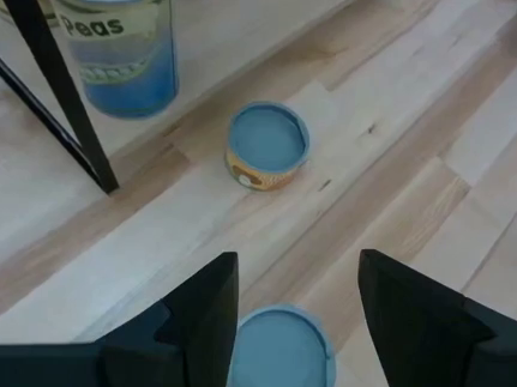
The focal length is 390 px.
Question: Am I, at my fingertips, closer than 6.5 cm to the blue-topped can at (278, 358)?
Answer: Nope

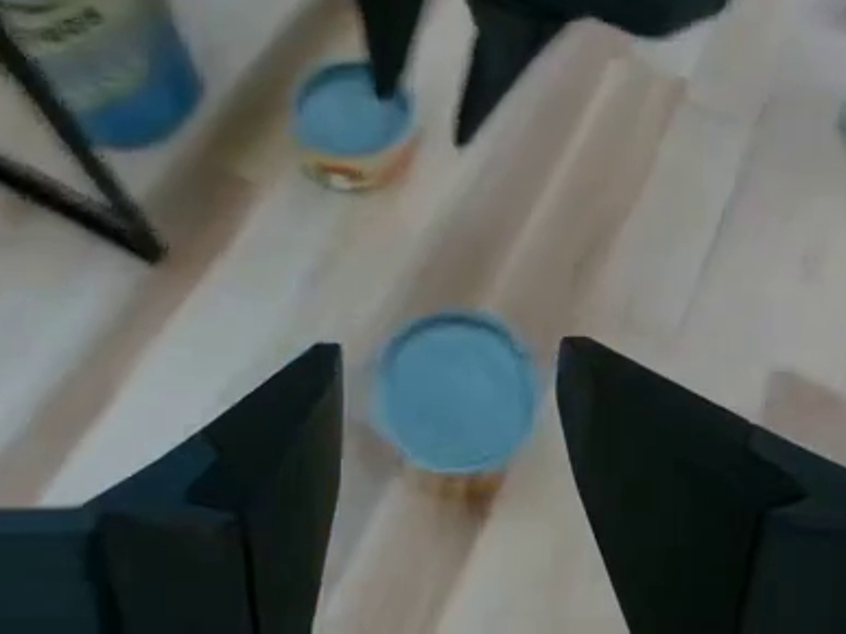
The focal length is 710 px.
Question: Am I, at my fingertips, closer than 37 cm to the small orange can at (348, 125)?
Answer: Yep

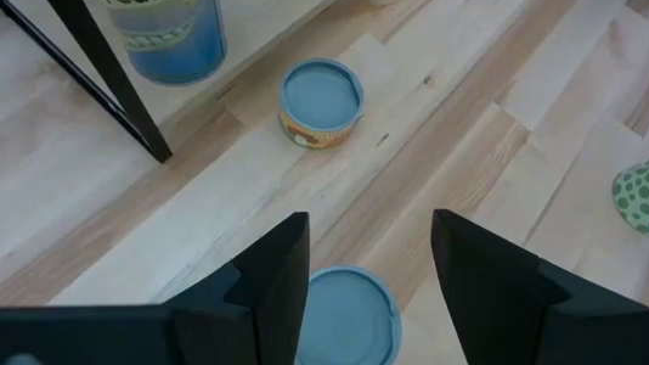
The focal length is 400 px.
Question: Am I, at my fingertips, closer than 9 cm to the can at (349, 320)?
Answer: Nope

